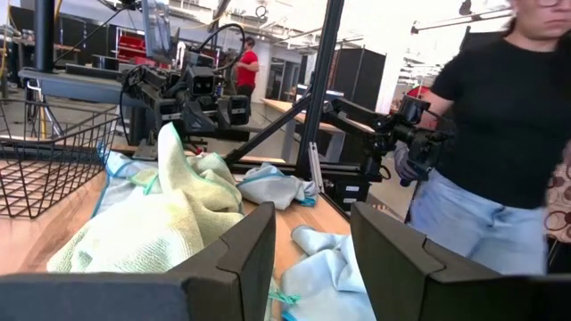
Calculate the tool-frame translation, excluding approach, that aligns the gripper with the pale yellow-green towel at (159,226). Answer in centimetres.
11.8 centimetres left and 7.7 centimetres down

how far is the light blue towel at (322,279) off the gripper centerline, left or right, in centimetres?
3.5 centimetres right

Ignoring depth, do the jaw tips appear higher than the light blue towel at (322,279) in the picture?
yes

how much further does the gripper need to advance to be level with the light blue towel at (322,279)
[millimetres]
around 214 millimetres

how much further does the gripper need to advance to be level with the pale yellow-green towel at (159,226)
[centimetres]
around 11.2 centimetres

